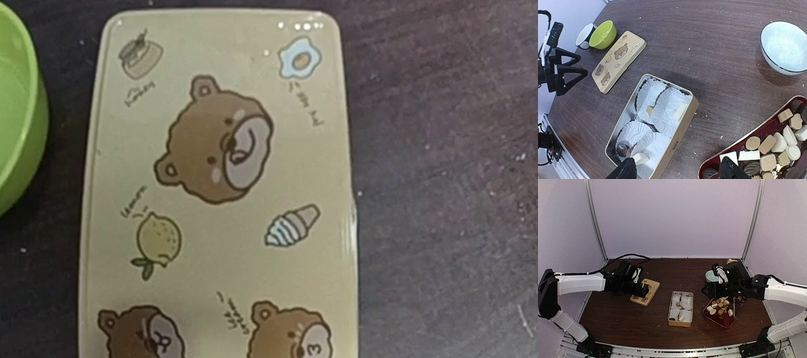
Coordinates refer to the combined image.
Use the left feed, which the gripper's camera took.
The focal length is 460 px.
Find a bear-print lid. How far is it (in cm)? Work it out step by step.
Location: (222, 221)
Edges: (82, 220), (356, 220)
Span in pixels = 356 - 82 = 274 px
Real span ≈ 11.6 cm
Distance = focal length · real span / span in pixels = 460 · 11.6 / 274 = 19.5 cm
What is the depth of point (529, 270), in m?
0.197
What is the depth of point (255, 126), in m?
0.200
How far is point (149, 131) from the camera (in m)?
0.197
